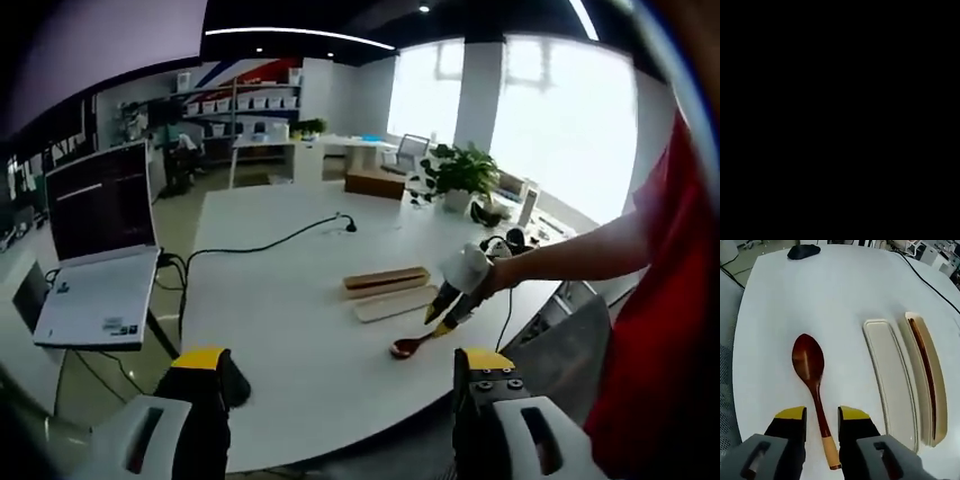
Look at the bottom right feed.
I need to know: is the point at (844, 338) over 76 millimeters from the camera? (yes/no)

yes

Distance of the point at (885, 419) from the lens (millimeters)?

151 millimeters

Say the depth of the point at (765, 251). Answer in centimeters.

154 centimeters

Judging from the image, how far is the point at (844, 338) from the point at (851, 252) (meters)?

0.34 meters

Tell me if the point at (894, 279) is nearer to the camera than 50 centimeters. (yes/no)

yes

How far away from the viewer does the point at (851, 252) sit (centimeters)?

30 centimeters

